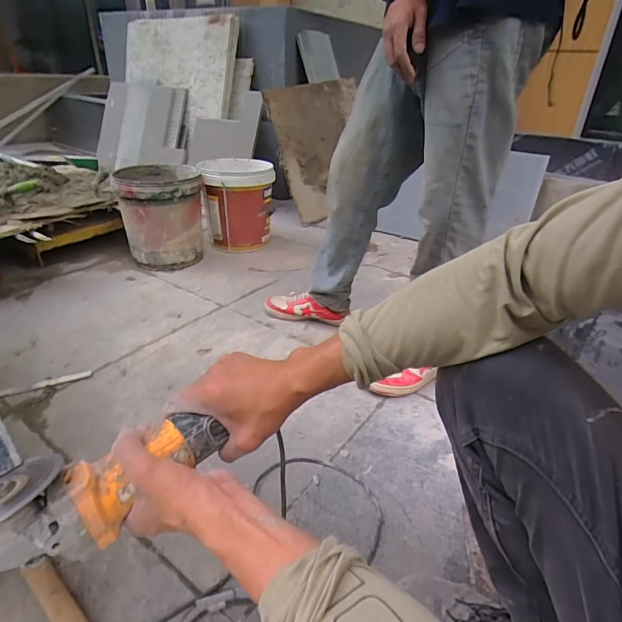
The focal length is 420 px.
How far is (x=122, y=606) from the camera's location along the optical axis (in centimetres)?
59.7

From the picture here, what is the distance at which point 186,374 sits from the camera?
1067 millimetres

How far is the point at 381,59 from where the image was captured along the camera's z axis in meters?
0.80

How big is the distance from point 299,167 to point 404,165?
4.436ft

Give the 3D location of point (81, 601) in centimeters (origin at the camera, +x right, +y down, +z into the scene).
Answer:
(-32.8, 41.6, 60.4)

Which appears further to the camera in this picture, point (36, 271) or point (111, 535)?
point (36, 271)

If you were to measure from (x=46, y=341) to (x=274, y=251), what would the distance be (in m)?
0.95

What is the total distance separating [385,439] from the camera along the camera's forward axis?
2.922 feet

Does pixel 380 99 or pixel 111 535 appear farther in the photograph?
pixel 380 99

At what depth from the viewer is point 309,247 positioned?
1.86m

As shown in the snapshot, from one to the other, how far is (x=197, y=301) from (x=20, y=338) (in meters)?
0.50

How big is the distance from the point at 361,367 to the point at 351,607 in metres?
0.19

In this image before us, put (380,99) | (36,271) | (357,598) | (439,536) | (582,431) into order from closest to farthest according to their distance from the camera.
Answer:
(357,598), (582,431), (439,536), (380,99), (36,271)

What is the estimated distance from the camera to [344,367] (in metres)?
0.42

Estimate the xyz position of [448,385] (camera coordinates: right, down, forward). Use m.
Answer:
(0.132, 0.072, 0.404)

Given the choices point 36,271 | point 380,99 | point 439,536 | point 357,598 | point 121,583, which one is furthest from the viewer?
point 36,271

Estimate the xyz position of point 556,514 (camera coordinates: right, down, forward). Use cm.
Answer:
(20.1, 16.6, 34.4)

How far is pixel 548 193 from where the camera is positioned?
1.79 metres

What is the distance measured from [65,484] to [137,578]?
0.37 metres

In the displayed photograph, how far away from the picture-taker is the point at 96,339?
3.890ft

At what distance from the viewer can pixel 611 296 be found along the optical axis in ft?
0.93

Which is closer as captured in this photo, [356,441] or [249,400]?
[249,400]

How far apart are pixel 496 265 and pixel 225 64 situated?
99.96 inches
